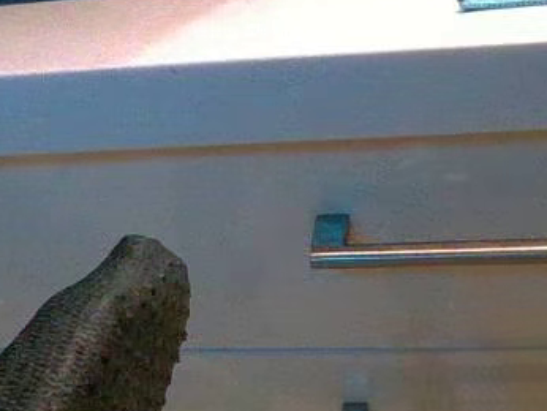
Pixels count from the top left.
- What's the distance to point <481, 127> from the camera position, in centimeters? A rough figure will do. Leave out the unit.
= 23
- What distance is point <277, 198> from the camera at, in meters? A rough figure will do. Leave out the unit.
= 0.27
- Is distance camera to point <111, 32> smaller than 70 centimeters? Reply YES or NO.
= YES
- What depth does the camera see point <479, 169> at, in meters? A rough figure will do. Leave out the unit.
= 0.25
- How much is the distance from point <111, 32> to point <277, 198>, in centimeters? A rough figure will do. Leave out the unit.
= 11
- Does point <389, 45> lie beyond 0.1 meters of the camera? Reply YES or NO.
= YES
